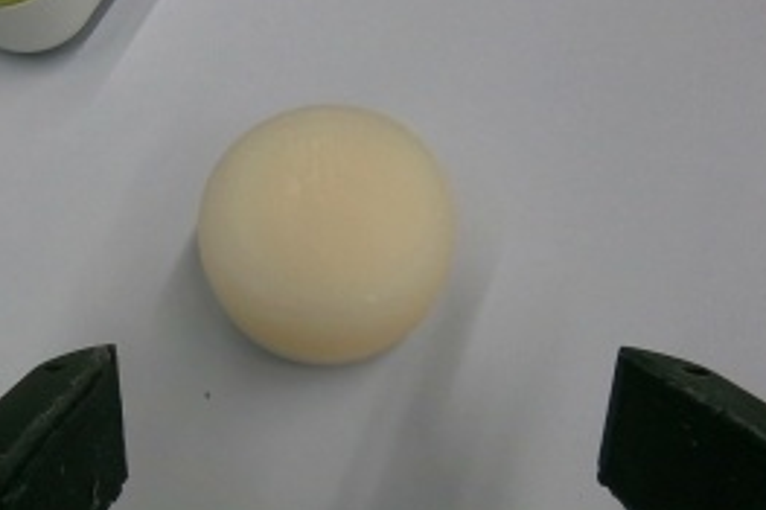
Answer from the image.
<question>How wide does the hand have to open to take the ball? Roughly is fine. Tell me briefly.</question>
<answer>Roughly 64 mm.</answer>
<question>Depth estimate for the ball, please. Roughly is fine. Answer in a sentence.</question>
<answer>I'd estimate 148 mm.</answer>
